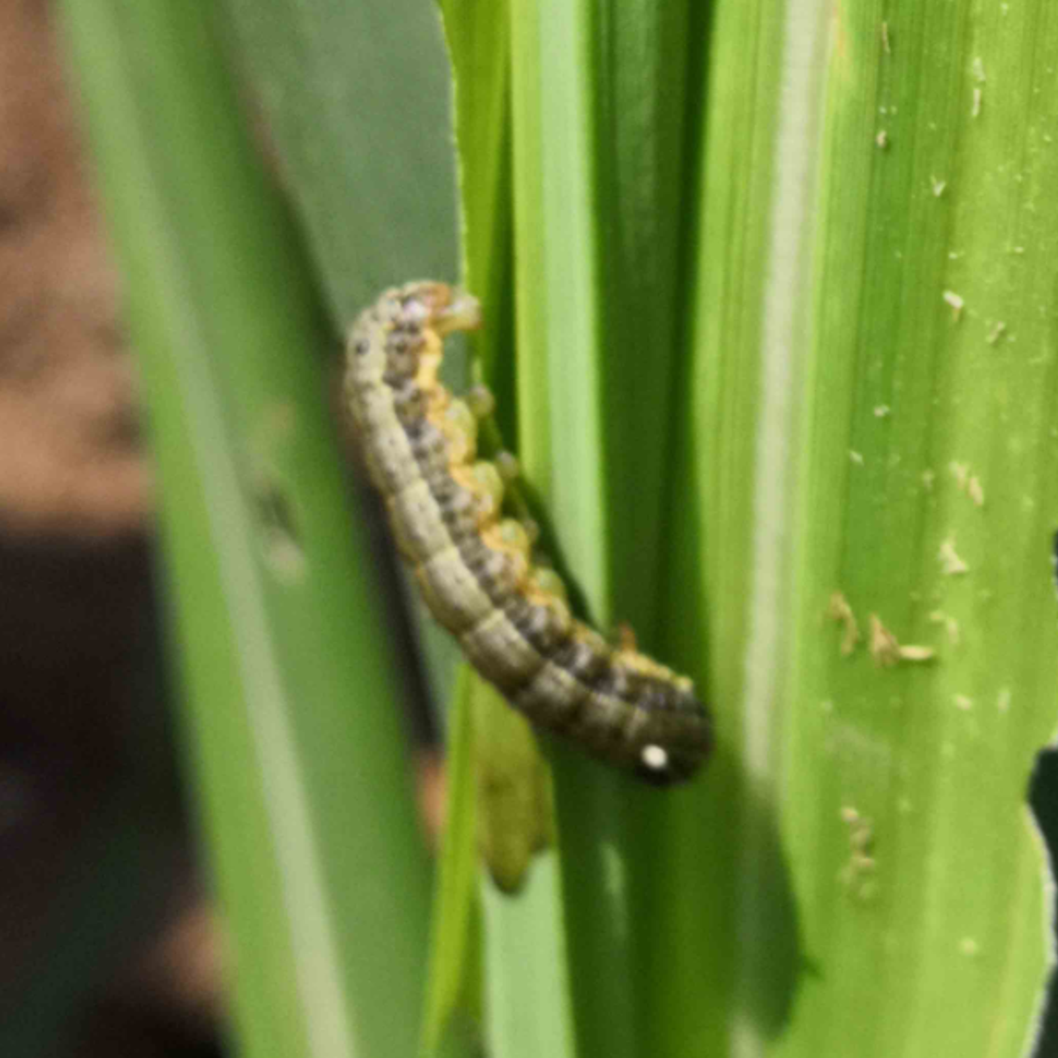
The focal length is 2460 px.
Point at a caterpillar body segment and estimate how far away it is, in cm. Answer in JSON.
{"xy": [498, 551], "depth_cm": 12.5}
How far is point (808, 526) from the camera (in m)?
0.118
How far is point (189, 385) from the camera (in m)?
0.150
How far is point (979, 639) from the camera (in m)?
0.118
